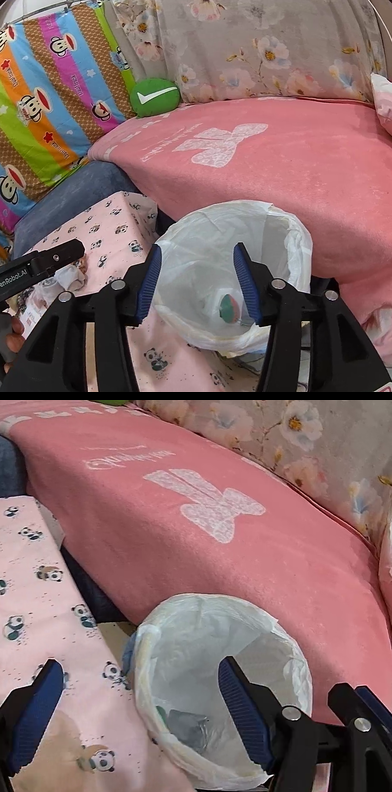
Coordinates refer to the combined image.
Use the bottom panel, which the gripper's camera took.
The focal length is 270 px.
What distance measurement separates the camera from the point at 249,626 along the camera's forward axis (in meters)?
0.409

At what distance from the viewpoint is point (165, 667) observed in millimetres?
471

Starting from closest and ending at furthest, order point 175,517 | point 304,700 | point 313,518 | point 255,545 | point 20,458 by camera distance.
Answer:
point 304,700 → point 175,517 → point 255,545 → point 20,458 → point 313,518

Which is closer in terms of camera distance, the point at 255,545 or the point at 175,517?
the point at 175,517

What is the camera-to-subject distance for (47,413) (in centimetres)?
58.5

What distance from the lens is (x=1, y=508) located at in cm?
33.8

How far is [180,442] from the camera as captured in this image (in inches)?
30.24

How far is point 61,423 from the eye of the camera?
559 millimetres

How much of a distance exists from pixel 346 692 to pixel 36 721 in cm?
16.8

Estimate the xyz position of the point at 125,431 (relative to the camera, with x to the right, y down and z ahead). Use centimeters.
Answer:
(-18.7, -49.4, 66.9)

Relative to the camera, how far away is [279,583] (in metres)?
0.441

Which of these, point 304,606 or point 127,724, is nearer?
point 127,724

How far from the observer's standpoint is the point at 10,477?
1.827 ft

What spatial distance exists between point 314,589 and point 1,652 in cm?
50.8

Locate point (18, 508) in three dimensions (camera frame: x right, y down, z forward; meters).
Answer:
(-0.290, -0.149, 0.356)

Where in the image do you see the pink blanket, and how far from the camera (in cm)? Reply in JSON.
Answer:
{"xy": [208, 533], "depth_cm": 43.6}

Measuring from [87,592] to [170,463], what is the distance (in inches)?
14.83

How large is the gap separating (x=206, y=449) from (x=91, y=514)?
530 millimetres
